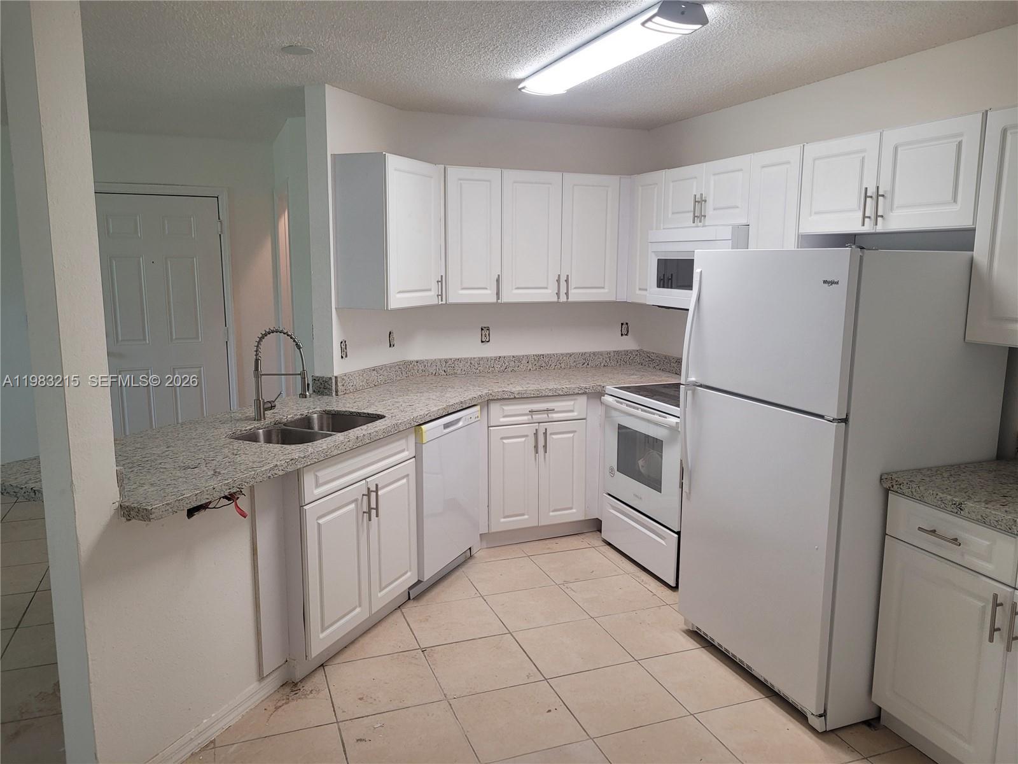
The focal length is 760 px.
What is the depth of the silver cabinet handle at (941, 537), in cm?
239.3
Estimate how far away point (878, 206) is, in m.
2.88
